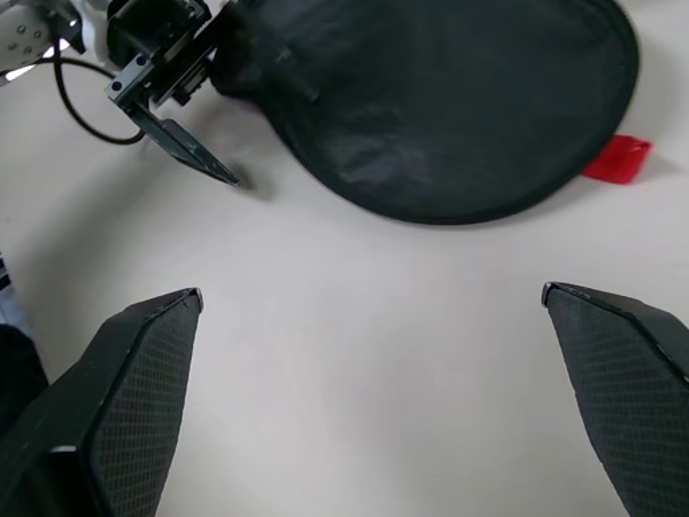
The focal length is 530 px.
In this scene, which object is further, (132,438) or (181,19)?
(181,19)

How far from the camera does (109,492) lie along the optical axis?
6.1cm

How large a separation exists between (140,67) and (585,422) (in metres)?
0.270

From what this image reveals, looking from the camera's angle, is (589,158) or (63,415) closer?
(63,415)

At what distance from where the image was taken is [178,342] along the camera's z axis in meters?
0.090

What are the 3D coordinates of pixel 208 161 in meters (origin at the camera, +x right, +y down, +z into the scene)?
(-0.078, -0.056, 0.298)

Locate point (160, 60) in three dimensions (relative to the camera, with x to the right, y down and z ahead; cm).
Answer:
(-10.0, -10.7, 27.9)

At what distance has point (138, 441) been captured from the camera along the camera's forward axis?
69 mm

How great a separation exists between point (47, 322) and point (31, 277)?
45mm

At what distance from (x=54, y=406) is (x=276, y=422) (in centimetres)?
17.7

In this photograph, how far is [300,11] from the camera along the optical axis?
32.9 centimetres

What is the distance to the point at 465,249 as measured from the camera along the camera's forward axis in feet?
0.874

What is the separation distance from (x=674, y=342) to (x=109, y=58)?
30.8cm

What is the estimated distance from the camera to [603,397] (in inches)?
3.37

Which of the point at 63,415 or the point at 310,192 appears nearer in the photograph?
the point at 63,415

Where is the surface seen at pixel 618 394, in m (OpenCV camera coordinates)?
(0.041, 0.020, 0.081)

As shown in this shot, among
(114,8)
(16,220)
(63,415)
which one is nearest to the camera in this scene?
(63,415)

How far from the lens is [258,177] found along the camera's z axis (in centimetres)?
33.7

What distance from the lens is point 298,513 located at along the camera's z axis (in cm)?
20.6

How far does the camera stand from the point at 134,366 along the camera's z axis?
0.069 m

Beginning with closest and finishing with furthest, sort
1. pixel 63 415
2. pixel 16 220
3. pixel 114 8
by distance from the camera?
pixel 63 415 < pixel 114 8 < pixel 16 220

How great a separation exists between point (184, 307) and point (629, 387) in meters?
0.074

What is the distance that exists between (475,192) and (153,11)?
19.4cm
